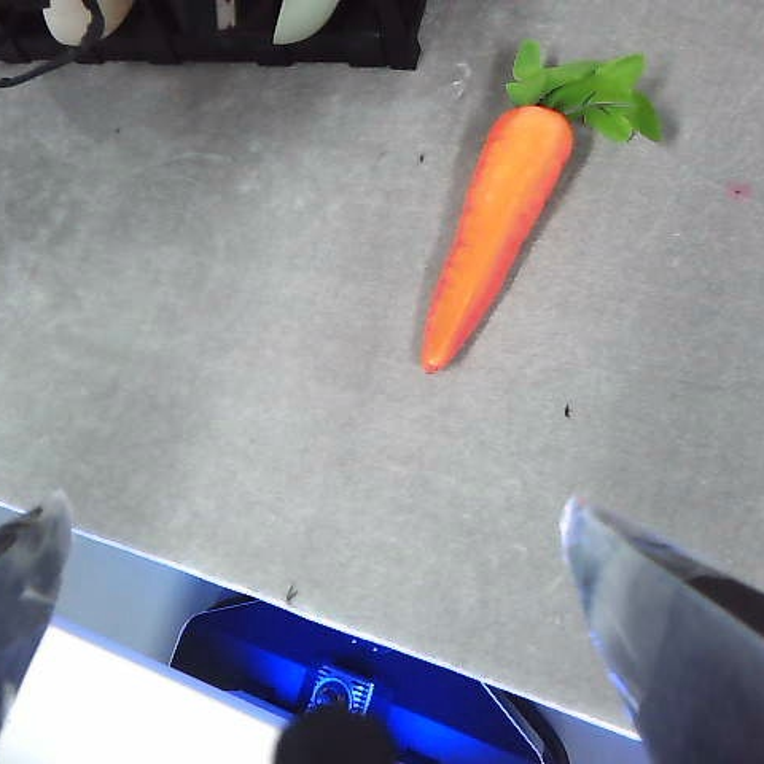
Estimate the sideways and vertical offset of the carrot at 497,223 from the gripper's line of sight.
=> right: 9 cm; up: 2 cm
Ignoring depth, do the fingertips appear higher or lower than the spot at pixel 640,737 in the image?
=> higher
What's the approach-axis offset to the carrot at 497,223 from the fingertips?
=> 24 cm
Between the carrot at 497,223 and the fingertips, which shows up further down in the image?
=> the fingertips
